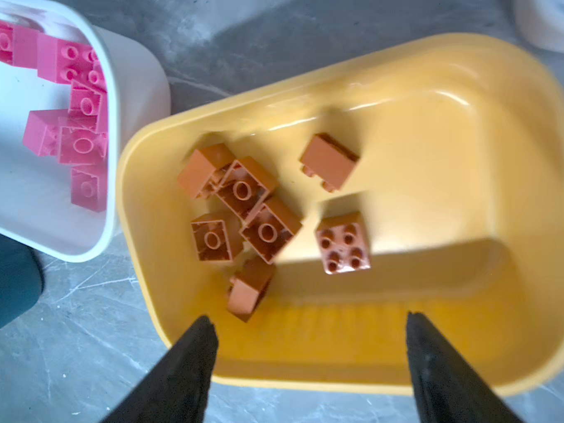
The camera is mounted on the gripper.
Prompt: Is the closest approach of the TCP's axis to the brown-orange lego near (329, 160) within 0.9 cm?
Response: No.

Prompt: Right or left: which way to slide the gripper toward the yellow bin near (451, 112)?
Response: Right.

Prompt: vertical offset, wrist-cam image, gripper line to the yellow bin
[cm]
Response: 4.1 cm up.

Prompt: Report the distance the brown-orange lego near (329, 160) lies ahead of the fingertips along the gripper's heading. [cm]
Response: 9.5 cm.

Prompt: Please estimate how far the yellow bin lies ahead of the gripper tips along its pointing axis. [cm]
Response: 11.1 cm.

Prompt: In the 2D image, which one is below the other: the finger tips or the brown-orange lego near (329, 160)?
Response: The finger tips.

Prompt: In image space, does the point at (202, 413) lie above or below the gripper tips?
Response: Below.

